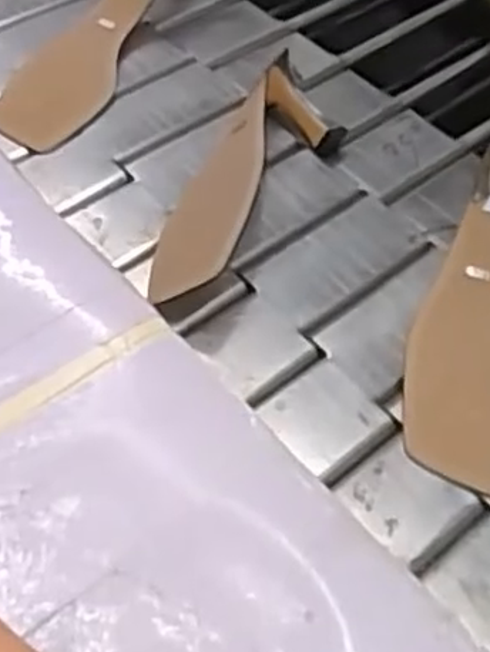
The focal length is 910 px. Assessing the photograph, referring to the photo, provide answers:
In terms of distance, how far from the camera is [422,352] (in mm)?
566

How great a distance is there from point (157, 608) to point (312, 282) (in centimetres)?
25.0

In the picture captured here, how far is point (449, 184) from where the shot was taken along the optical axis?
66.3 cm

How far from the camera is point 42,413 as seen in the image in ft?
1.54

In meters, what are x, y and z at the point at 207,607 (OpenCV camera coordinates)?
(-0.017, 0.123, 0.422)

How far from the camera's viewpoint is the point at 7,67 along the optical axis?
2.314 ft

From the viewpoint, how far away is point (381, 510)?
0.51 m

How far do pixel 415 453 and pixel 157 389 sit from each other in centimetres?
15.2

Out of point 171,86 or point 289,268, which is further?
point 171,86

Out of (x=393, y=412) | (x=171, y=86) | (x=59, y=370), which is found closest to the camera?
(x=59, y=370)

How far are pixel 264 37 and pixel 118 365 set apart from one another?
0.37 meters

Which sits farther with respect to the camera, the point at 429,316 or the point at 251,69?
the point at 251,69

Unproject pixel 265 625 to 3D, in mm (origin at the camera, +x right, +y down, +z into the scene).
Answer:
(8, 129, 418)

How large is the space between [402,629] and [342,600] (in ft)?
0.09

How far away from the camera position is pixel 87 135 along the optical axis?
25.82 inches

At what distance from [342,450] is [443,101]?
634 millimetres

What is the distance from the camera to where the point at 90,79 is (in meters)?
0.68

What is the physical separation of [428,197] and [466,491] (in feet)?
0.74

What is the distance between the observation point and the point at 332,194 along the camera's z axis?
2.121 feet

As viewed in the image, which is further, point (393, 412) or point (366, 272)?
point (366, 272)

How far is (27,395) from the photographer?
0.47m

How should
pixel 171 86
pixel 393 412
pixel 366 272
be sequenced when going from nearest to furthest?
pixel 393 412, pixel 366 272, pixel 171 86

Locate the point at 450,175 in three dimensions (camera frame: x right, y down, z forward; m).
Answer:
(0.152, -0.112, 0.669)
